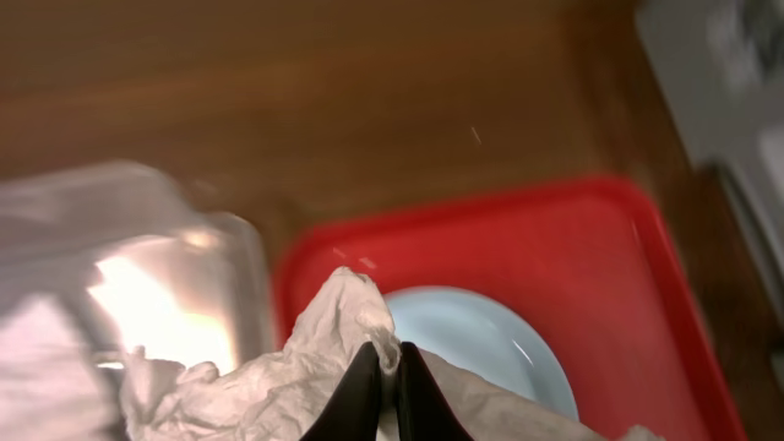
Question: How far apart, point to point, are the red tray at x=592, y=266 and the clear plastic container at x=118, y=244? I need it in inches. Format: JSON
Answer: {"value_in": 13.8}

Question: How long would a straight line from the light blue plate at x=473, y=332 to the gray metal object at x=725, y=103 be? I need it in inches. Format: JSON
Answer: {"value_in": 9.8}

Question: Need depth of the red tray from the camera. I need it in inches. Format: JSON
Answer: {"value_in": 11.6}

